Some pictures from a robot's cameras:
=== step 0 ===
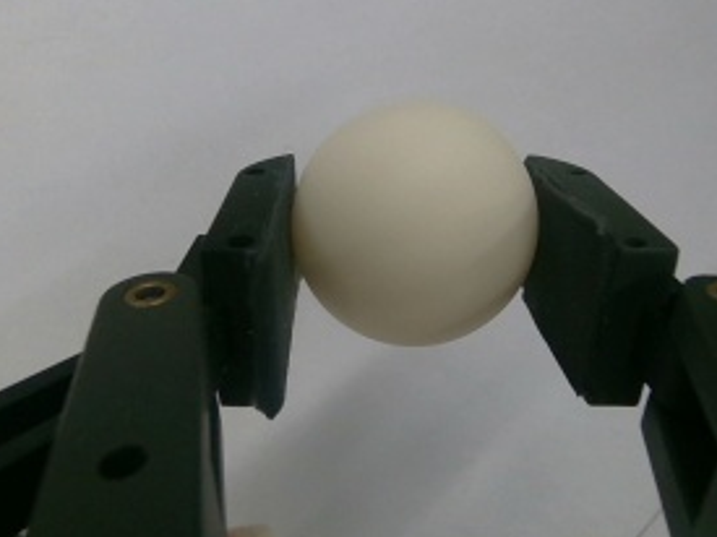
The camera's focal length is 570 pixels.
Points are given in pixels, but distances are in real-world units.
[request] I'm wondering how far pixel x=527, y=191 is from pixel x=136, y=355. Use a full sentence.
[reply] The direct distance between pixel x=136, y=355 and pixel x=527, y=191 works out to 7.2 cm.
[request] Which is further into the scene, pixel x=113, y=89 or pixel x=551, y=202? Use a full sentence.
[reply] Of the two, pixel x=113, y=89 and pixel x=551, y=202, the farther is pixel x=113, y=89.
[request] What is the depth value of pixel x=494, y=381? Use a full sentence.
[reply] Pixel x=494, y=381 sits 17.0 cm from the camera.
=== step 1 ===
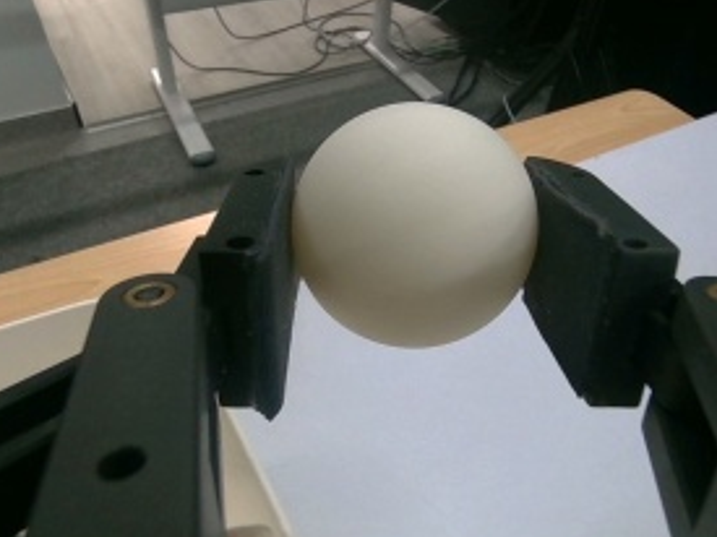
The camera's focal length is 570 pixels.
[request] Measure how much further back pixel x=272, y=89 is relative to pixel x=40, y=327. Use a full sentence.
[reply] Behind pixel x=40, y=327, at a greater camera distance, sits pixel x=272, y=89, by 172.8 cm.
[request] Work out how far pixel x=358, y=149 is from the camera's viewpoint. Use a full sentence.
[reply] From the viewpoint of this photo, pixel x=358, y=149 is 10.2 cm away.
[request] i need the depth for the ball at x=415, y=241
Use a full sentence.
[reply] The estimated depth of the ball at x=415, y=241 from the camera is 9.7 cm.
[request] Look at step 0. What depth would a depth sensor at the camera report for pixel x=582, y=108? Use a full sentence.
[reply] In camera coordinates, pixel x=582, y=108 has a depth of 22.8 cm.
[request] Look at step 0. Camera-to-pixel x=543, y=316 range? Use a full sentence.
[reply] The scene depth at pixel x=543, y=316 is 10.2 cm.
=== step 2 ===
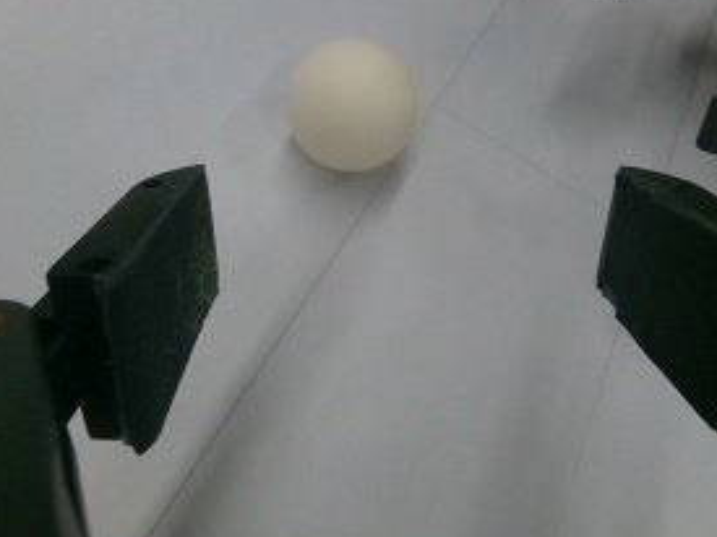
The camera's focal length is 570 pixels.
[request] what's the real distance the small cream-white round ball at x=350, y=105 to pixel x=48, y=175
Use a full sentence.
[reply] The segment joining the small cream-white round ball at x=350, y=105 and pixel x=48, y=175 has a length of 8.9 cm.
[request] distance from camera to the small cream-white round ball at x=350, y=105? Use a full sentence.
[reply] The small cream-white round ball at x=350, y=105 sits 16.0 cm from the camera.
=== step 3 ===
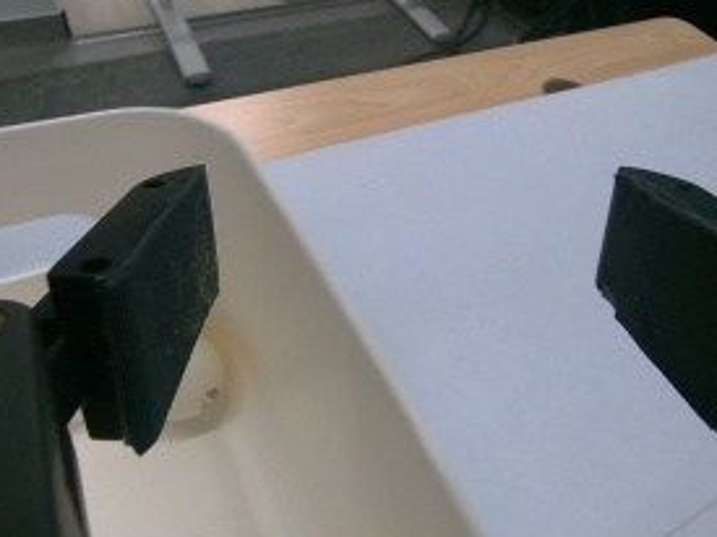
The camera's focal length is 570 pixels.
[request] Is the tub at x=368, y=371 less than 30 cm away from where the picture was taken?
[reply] Yes.
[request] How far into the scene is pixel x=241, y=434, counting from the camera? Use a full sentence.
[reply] From the viewpoint of this photo, pixel x=241, y=434 is 26.6 cm away.
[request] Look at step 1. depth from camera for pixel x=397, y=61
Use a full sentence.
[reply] Pixel x=397, y=61 has a depth from the camera of 206.9 cm.
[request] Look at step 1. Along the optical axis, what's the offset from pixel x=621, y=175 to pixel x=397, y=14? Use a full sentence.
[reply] From the viewpoint, pixel x=397, y=14 is farther than pixel x=621, y=175 by approximately 187.2 cm.
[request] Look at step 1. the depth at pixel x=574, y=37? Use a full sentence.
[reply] Pixel x=574, y=37 appears at a camera distance of 154.6 cm.
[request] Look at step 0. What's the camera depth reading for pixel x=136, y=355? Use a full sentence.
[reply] The distance from the camera to pixel x=136, y=355 is 6.7 cm.
